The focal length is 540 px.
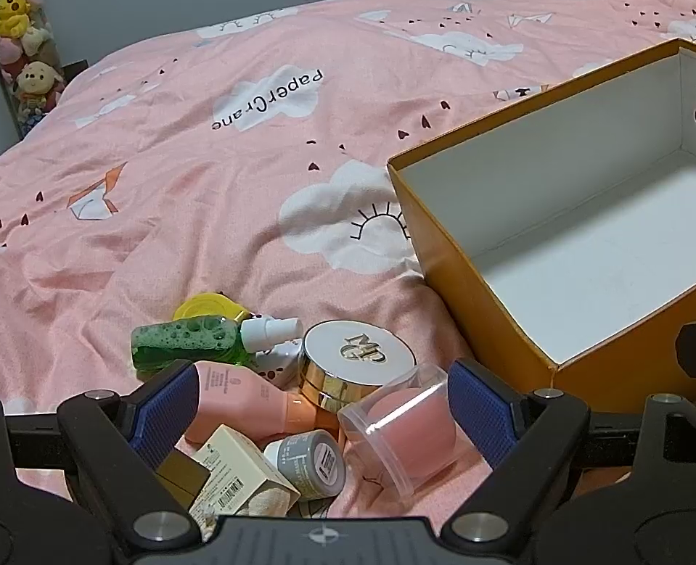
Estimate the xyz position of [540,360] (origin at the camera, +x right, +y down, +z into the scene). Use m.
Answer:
(0.080, 0.033, 0.216)

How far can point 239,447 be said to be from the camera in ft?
0.911

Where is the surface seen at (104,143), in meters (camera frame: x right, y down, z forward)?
(-0.342, -0.191, 0.691)

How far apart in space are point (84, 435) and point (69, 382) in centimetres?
30.9

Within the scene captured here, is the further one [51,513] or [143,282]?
[143,282]

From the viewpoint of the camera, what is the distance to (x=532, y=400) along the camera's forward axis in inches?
4.15

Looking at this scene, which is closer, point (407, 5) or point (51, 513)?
point (51, 513)

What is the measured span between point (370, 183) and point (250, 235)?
113 millimetres

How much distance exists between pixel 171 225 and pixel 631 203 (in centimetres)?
40.5

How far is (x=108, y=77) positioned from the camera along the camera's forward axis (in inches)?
40.66

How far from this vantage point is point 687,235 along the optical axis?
1.224ft

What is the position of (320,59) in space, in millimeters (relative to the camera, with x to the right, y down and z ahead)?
(-38, -317, 726)

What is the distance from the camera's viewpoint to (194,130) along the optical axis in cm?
71.2

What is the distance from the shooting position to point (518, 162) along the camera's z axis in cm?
39.6

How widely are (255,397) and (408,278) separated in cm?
15.8

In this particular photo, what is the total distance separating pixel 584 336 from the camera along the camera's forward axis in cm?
34.6

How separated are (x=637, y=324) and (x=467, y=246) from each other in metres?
0.226

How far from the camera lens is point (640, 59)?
0.374 meters

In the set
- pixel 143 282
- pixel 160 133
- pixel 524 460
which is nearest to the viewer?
pixel 524 460

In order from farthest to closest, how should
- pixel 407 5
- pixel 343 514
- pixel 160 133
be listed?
pixel 407 5, pixel 160 133, pixel 343 514

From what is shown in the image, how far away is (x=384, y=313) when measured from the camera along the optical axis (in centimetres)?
38.7

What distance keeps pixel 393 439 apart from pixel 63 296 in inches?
12.49

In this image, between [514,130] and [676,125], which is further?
[676,125]
